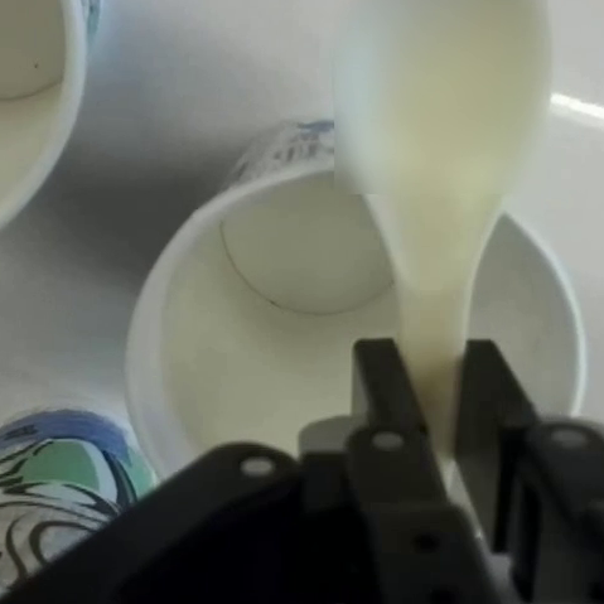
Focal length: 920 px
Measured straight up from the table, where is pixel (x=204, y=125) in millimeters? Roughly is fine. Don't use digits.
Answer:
Zero millimetres
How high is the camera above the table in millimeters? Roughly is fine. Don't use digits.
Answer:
Two hundred seventy-two millimetres
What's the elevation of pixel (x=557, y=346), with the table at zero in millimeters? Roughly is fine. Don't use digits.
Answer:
One hundred thirteen millimetres
